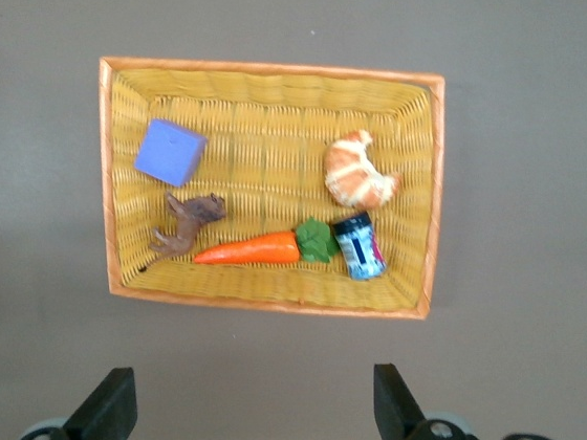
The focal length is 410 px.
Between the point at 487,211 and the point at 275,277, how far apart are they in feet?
0.954

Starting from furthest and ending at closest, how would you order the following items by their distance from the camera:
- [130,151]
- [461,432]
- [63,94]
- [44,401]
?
[44,401], [63,94], [130,151], [461,432]

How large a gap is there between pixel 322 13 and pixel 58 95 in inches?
14.24

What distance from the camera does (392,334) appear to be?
55.6 cm

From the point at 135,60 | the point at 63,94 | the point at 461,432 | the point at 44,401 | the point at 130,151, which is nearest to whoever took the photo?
the point at 461,432

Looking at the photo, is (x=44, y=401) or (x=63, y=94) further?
(x=44, y=401)

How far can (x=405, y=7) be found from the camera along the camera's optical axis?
1.663 feet

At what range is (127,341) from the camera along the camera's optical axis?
564 mm

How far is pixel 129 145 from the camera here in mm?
493

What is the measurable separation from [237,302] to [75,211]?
0.262 m

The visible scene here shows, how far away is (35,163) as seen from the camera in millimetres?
540

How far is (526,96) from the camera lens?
0.516m

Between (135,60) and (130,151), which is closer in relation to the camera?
(135,60)

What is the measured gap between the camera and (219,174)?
530 mm

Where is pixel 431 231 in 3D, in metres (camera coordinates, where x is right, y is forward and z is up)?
(0.163, 0.483, -0.013)

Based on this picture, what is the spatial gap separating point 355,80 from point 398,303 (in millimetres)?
272

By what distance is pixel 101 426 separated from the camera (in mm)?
118

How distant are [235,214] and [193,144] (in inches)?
4.45

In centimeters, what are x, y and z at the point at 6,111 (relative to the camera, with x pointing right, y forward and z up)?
(-38.6, 53.2, 14.6)

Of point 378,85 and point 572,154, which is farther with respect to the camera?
point 572,154

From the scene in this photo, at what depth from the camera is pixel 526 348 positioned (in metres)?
0.554

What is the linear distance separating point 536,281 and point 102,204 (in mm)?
592

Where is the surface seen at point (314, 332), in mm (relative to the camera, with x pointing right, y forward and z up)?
(29, 557, -155)
